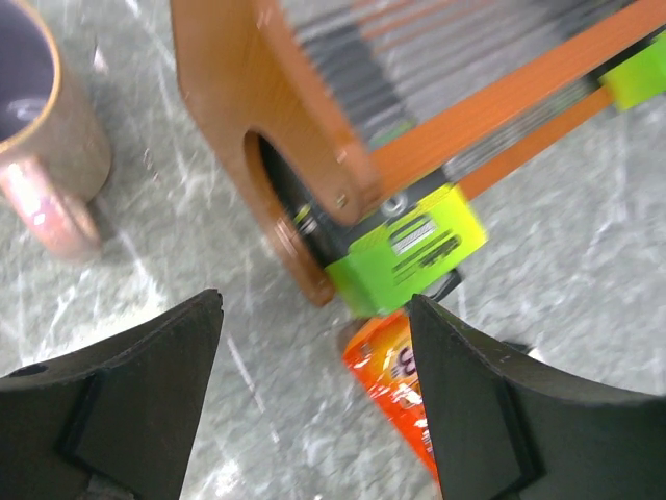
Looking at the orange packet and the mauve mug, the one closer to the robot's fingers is the mauve mug.
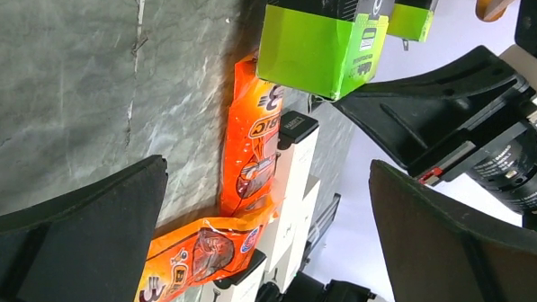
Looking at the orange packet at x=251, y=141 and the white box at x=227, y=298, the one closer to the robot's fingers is the orange packet.
